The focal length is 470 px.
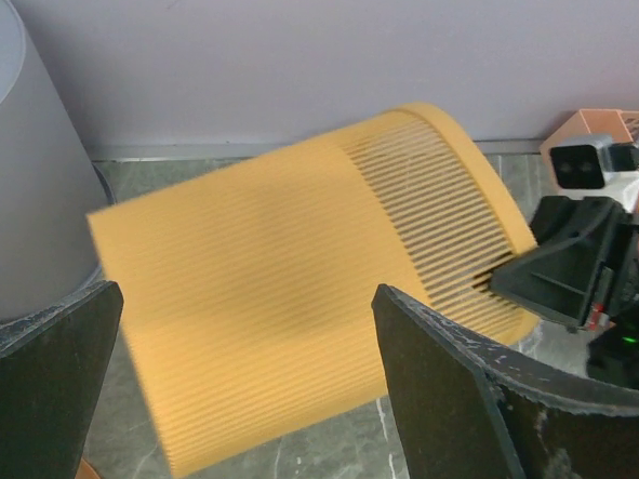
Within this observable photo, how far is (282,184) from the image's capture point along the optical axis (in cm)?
27.8

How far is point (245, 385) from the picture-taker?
0.773ft

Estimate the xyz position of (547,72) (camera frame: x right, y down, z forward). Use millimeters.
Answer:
(290, -214, 629)

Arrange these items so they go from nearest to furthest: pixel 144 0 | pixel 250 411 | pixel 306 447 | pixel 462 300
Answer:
pixel 250 411
pixel 462 300
pixel 144 0
pixel 306 447

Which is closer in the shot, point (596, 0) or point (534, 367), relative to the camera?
point (534, 367)

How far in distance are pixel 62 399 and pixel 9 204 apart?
32.0cm

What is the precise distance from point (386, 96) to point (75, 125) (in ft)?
1.304

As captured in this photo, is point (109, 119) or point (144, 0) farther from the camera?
point (109, 119)

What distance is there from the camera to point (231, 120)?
0.596 meters

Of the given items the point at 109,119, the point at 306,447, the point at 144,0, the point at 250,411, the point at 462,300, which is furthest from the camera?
the point at 109,119

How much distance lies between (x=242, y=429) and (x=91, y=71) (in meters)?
0.431

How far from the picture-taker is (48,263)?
0.436m

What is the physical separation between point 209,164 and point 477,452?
578mm

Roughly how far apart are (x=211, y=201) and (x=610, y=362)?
38.9cm

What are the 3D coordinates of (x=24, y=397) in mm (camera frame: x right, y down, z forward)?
(-55, 29, 81)

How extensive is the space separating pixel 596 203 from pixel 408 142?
0.546 feet

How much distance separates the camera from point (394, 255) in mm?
279

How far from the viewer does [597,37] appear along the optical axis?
1.930ft

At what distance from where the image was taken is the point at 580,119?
2.282ft

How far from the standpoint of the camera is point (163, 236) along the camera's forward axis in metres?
0.248

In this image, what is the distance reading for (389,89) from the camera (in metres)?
0.601

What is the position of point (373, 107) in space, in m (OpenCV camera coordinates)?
(0.069, -0.174, 0.626)

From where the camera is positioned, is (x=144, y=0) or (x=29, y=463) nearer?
(x=29, y=463)
